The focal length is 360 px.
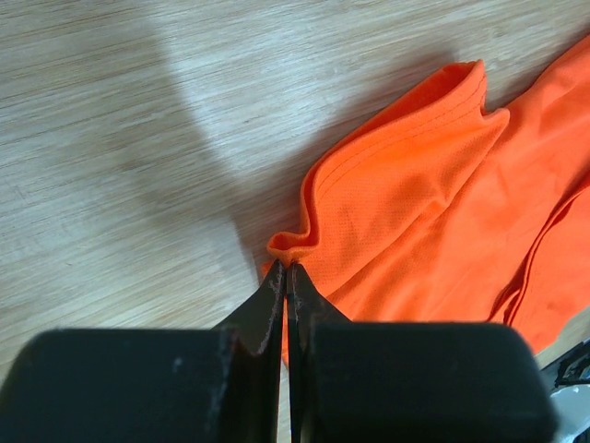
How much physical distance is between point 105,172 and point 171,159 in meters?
0.024

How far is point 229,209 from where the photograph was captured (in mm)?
159

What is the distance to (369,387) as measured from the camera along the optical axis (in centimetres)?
3.1

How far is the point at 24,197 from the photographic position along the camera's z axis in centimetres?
12.1

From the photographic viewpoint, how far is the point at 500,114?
18.7cm

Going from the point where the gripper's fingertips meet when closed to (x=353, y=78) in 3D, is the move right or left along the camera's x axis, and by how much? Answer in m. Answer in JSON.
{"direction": "right", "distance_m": 0.028}

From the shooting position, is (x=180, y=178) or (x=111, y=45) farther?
(x=180, y=178)

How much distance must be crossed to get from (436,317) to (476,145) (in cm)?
13.7

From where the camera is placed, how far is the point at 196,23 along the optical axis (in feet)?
0.391

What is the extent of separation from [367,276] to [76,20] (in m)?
0.175

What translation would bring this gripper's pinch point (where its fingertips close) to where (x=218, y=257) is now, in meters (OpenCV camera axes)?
(-0.032, -0.003, 0.019)

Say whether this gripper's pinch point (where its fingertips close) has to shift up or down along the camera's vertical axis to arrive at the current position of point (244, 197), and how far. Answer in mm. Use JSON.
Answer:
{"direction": "up", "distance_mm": 29}

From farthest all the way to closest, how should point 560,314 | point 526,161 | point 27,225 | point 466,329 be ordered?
point 560,314 → point 526,161 → point 27,225 → point 466,329

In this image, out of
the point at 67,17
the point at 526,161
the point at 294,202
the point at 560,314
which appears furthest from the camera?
the point at 560,314

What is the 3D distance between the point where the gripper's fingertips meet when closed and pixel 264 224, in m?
0.030

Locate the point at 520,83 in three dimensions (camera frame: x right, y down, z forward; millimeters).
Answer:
(126, -79, 201)

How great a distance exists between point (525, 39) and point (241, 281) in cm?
19.3

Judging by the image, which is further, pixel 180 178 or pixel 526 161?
pixel 526 161

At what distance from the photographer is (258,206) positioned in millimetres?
165

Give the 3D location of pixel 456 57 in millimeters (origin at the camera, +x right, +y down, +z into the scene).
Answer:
(78, -80, 173)

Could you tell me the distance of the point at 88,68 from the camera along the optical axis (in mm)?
112

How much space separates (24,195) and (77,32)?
56 millimetres

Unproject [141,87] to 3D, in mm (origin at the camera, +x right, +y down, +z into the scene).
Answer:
(-52, -46, 121)

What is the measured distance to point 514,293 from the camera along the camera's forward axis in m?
0.301

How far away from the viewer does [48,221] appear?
0.128 metres

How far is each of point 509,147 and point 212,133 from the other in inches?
6.63
